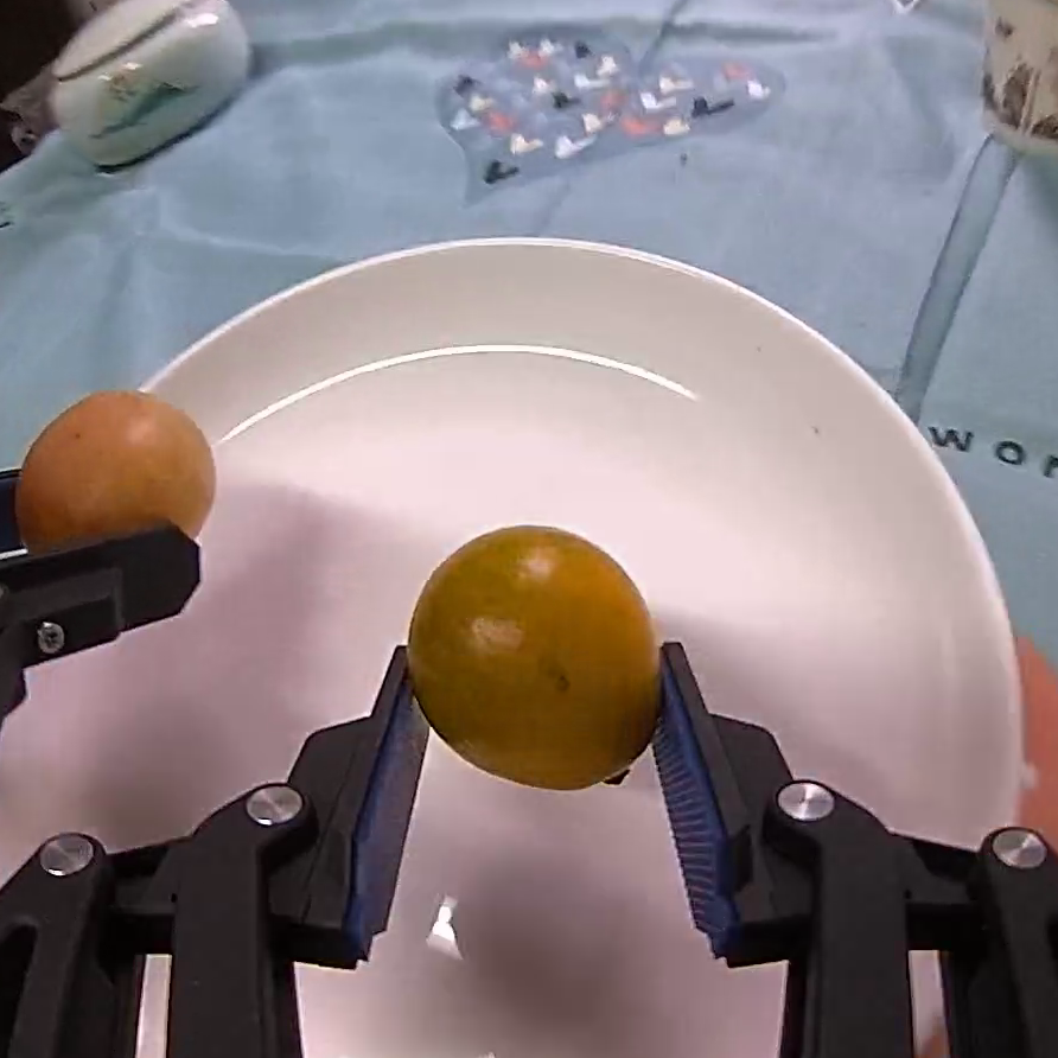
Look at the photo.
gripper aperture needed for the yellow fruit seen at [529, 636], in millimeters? About 37 mm.
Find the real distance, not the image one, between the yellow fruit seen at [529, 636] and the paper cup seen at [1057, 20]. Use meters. Best guess: 0.30 m.
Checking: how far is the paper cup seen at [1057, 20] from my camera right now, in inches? I'd estimate 7 in.
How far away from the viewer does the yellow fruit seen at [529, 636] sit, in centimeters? Close to 10 cm.
